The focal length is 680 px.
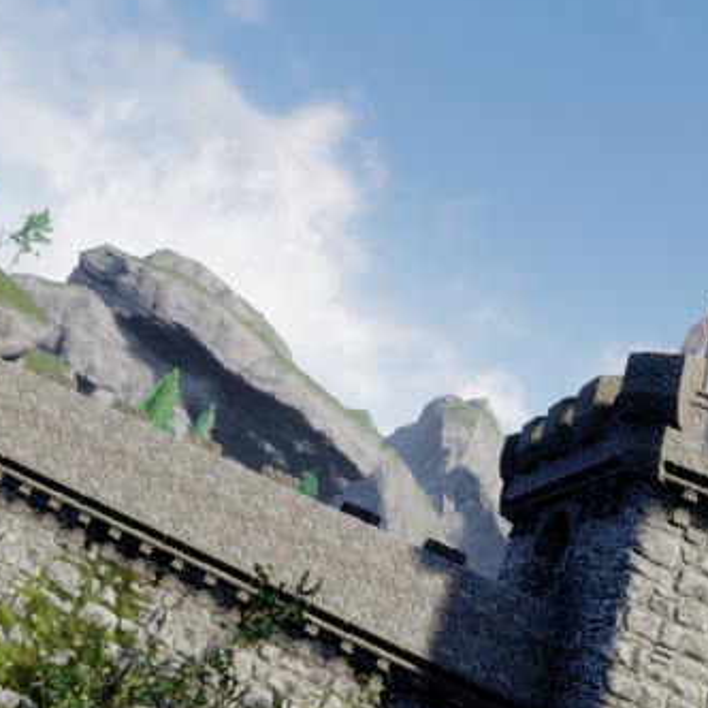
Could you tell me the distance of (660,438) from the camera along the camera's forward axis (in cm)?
1833

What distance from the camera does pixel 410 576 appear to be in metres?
19.5

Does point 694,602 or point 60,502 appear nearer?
point 694,602

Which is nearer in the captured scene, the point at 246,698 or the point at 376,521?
the point at 246,698

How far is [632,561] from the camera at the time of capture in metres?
17.9

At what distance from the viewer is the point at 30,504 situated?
752 inches

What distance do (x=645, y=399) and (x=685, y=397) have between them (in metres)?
0.87

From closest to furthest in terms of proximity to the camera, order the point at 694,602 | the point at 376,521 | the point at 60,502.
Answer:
the point at 694,602 < the point at 60,502 < the point at 376,521

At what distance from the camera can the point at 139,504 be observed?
1904cm

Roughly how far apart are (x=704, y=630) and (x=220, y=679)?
11.6m

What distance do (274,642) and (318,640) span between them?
121 centimetres

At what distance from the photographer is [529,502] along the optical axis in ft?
82.2

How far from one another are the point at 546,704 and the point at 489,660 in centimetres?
162

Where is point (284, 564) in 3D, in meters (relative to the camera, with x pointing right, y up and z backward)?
(-2.08, -5.71, -19.10)

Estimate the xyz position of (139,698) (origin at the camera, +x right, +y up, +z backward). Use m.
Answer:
(-5.69, -8.88, -17.63)

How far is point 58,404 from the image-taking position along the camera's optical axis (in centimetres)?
1963

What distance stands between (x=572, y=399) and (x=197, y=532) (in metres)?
12.7

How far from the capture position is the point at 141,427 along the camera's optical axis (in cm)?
1973

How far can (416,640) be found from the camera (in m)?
19.0

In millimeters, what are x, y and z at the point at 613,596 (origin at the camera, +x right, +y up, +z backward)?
(5841, -5616, -17820)

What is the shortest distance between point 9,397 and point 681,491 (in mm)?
18316

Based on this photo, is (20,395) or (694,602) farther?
(20,395)

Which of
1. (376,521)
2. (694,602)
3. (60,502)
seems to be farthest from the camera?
(376,521)
